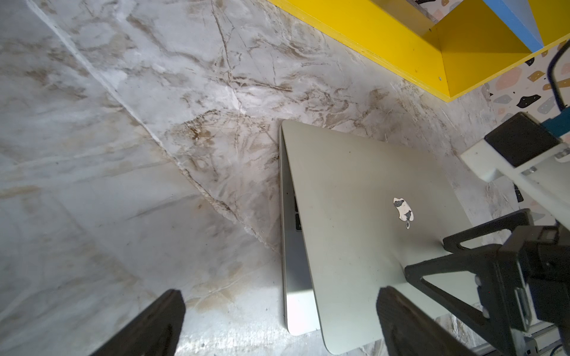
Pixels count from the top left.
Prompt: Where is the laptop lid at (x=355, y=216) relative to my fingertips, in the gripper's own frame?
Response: right 7.6 cm, down 3.2 cm, forward 10.8 cm

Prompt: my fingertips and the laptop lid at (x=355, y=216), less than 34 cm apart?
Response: yep

